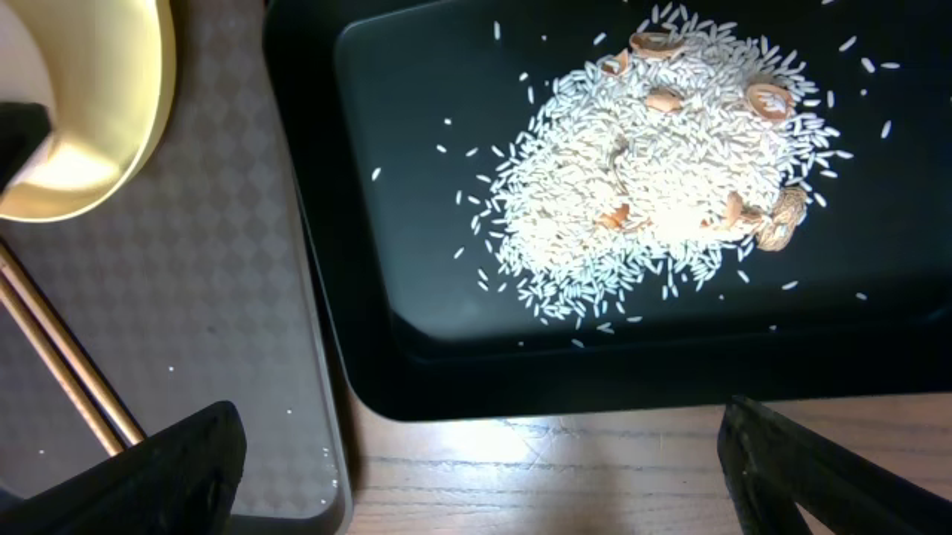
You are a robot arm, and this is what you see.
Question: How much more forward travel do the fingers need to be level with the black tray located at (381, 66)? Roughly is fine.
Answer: about 16 cm

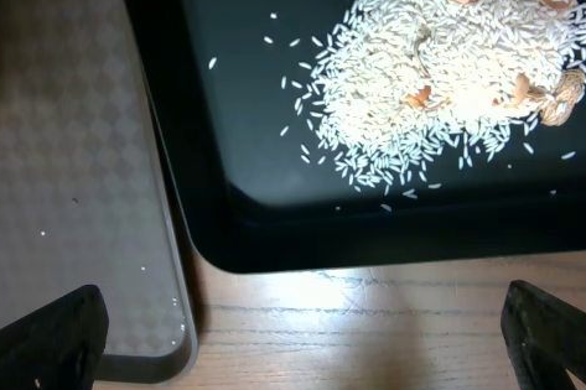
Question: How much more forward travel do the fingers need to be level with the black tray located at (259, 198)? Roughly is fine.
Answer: about 14 cm

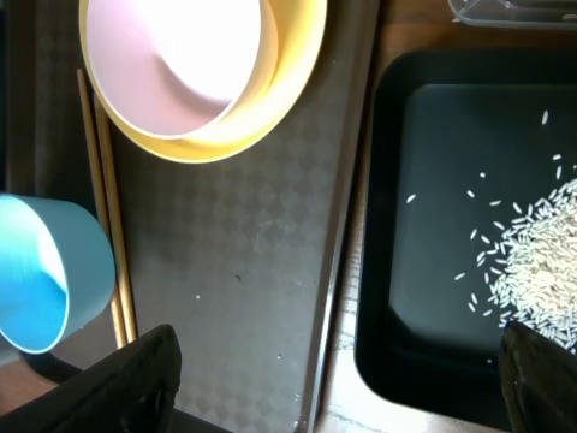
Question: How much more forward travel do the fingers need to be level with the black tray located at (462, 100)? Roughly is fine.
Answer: about 15 cm

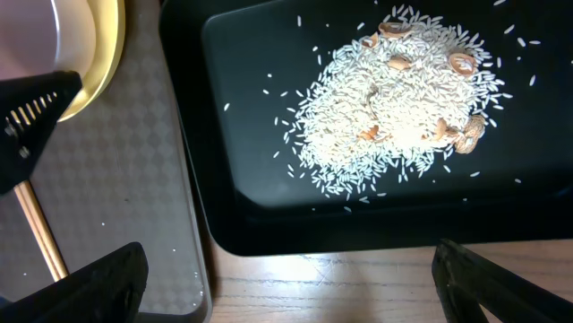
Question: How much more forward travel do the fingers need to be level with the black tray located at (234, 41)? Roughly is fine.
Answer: about 16 cm

